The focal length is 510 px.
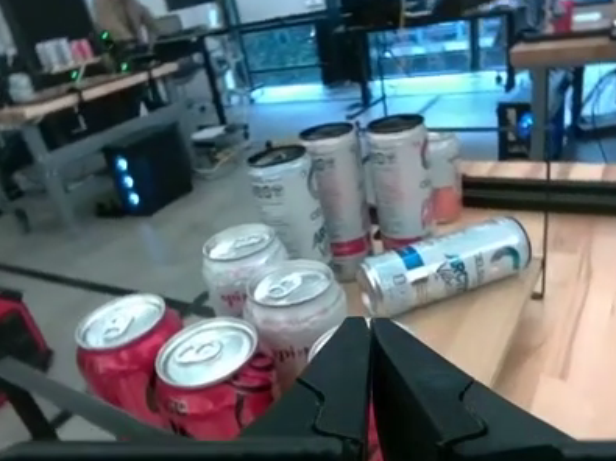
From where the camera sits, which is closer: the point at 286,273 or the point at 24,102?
the point at 286,273

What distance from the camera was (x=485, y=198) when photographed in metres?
0.729

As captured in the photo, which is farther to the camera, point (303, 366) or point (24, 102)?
point (24, 102)

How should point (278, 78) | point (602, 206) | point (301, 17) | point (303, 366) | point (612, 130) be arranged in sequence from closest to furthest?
1. point (303, 366)
2. point (602, 206)
3. point (612, 130)
4. point (301, 17)
5. point (278, 78)

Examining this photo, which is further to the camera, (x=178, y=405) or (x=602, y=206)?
(x=602, y=206)

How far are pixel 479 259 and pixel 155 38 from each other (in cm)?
418.4

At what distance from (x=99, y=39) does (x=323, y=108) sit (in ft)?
6.840

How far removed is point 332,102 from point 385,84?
0.563m

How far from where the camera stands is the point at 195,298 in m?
2.302

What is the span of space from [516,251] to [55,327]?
2.333m

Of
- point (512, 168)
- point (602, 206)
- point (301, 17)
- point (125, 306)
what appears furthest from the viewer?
point (301, 17)

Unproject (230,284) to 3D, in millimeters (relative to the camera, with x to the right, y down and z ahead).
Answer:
(-56, 39, 362)

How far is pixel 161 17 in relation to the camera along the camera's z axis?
4157 millimetres

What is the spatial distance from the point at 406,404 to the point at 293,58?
563.0 centimetres

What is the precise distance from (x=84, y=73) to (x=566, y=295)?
3.670m

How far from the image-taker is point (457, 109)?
4045mm

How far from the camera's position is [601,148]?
2.731 metres

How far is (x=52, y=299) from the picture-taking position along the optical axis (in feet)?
8.454

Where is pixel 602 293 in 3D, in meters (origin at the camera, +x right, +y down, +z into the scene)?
(0.305, 0.065, 0.510)

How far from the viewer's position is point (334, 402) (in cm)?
6.7

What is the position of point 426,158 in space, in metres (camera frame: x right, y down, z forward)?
(0.112, -0.068, 0.477)

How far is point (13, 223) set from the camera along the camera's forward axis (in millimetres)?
3860

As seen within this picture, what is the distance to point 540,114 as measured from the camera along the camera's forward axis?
202.5 cm
